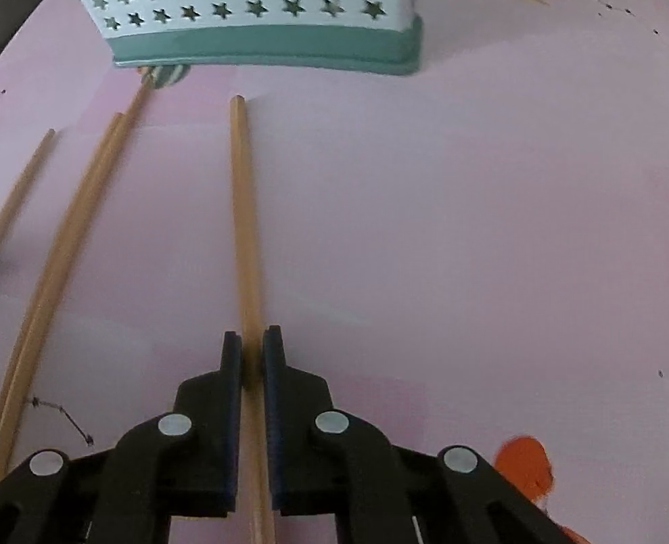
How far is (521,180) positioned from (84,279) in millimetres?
180

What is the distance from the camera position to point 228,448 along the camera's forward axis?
2.96 inches

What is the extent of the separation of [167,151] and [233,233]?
0.195ft

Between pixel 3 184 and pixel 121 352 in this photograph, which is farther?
pixel 3 184

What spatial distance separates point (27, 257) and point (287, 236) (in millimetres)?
125

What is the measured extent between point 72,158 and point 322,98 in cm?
13.2

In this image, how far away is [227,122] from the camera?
0.176 meters

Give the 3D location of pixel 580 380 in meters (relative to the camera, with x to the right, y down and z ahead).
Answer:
(0.083, 0.036, 0.118)

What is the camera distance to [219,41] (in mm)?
186

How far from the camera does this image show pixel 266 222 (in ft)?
0.500

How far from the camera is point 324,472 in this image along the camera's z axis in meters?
0.074

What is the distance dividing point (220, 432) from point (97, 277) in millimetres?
105

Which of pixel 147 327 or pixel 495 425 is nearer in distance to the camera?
pixel 495 425

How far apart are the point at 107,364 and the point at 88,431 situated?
2.7cm

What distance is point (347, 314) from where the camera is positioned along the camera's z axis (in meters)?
0.136

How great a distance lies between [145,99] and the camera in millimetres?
192

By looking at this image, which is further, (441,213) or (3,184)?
(3,184)

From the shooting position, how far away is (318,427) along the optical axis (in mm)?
80

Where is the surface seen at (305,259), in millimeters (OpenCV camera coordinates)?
(-10, -4, 145)

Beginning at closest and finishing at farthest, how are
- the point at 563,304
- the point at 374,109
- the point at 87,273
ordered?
the point at 563,304 < the point at 87,273 < the point at 374,109

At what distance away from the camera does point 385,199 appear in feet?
0.499

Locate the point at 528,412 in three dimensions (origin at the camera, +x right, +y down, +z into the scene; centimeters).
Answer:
(6.3, 4.4, 11.7)

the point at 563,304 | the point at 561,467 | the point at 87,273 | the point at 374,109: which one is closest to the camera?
the point at 561,467
